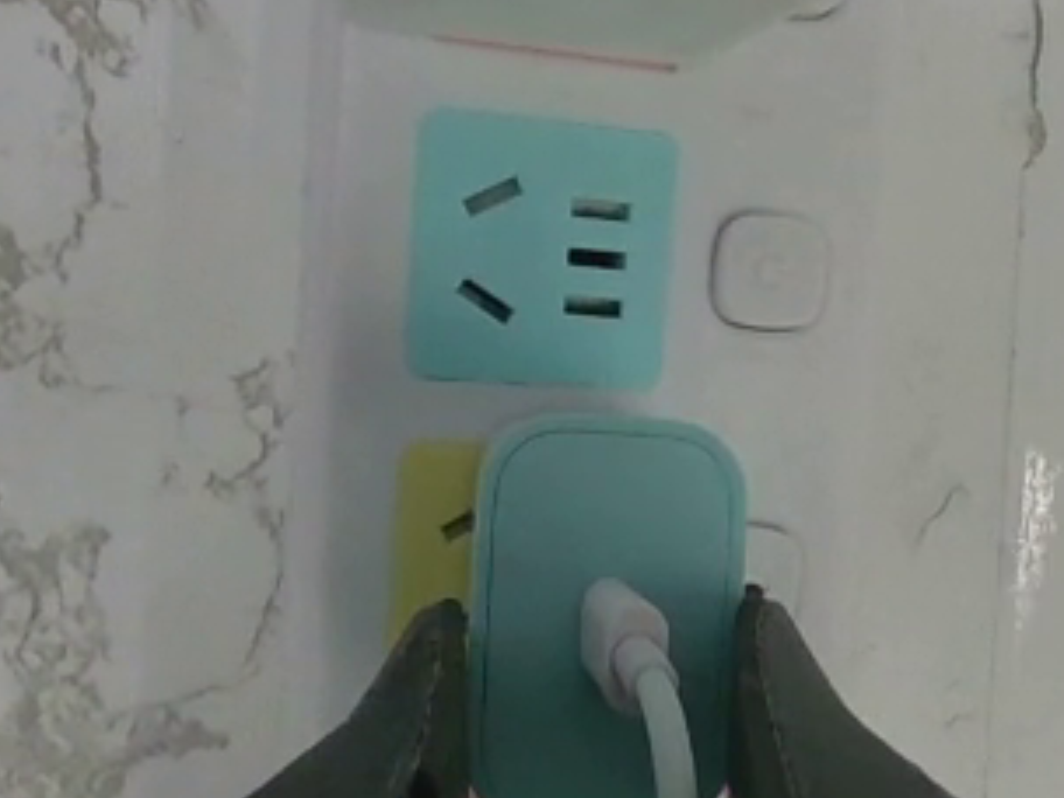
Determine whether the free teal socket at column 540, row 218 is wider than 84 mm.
no
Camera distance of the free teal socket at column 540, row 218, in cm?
around 20.1 cm
